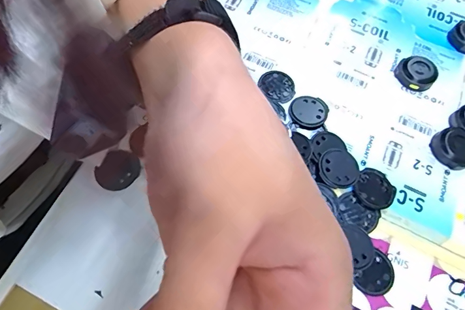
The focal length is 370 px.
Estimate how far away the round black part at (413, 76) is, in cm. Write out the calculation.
Endpoints: (393, 73), (438, 73)
Real size ≈ 3.8 cm
Apparent size = 438 - 393 = 45 px
Depth = focal length * real size / apparent size = 370 * 3.8 / 45 = 31.2 cm
